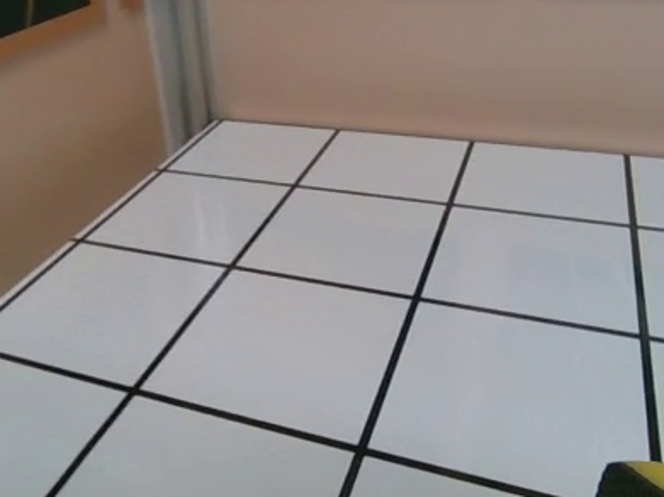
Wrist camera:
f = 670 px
**Question:** Which is nearest the camera out of the spot at (573,167) and the spot at (376,324)?
**Answer:** spot at (376,324)

**Question:** what is distance of the spot at (420,262) to the camera
(in cm) Number only.
**Answer:** 36.2

**Question:** Along the viewing direction, how far away is the spot at (371,316) in cm? Number only.
**Answer:** 32.2

**Question:** farther from camera: the spot at (484,56) or the spot at (605,233)?
**Answer:** spot at (484,56)

